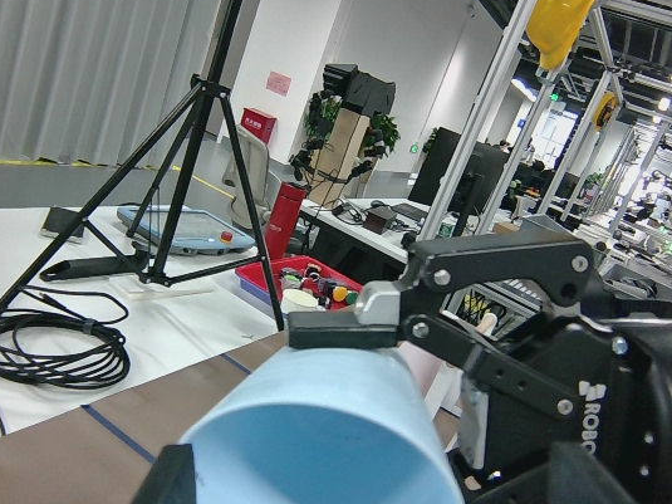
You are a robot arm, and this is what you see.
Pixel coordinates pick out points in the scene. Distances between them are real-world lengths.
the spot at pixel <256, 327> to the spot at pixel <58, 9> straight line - 3270 mm
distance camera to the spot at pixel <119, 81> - 4079 mm
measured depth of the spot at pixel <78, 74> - 3851 mm
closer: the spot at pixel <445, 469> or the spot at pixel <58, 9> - the spot at pixel <445, 469>
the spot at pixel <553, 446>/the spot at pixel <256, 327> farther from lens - the spot at pixel <256, 327>
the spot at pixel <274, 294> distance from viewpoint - 1051 mm
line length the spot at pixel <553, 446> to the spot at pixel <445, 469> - 28 mm
